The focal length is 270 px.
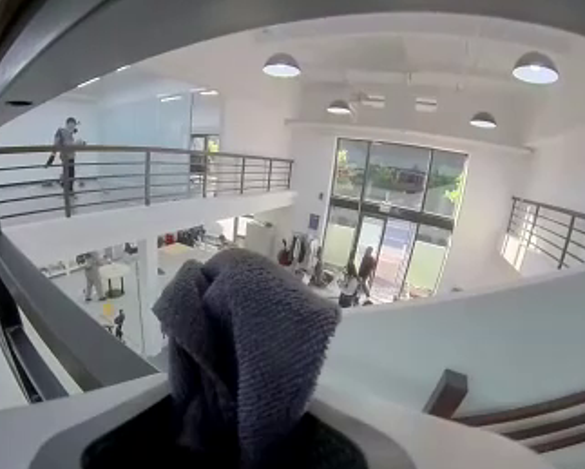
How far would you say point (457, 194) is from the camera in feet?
21.741

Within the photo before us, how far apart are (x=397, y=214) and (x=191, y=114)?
566.8cm

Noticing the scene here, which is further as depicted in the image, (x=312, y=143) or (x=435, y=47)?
(x=312, y=143)

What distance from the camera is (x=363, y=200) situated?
7.641 m

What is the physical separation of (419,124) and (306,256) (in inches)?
176.39

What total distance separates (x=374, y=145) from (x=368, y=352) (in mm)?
6650

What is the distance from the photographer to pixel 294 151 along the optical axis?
783.3 centimetres

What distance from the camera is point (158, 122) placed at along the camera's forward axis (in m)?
5.681

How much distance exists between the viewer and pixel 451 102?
5645mm

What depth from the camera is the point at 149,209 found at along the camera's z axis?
3533 millimetres

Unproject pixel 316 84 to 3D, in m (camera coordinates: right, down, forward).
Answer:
(0.728, -3.913, 6.868)

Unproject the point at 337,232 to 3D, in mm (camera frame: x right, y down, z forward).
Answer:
(1308, -57, 8072)

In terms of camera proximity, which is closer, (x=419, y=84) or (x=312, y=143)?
(x=419, y=84)

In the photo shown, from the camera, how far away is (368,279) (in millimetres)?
7941

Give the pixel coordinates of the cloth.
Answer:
(239, 335)

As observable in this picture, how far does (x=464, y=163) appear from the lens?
639.8 centimetres

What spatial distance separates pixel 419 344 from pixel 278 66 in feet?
10.886

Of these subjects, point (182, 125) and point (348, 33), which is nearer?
point (348, 33)
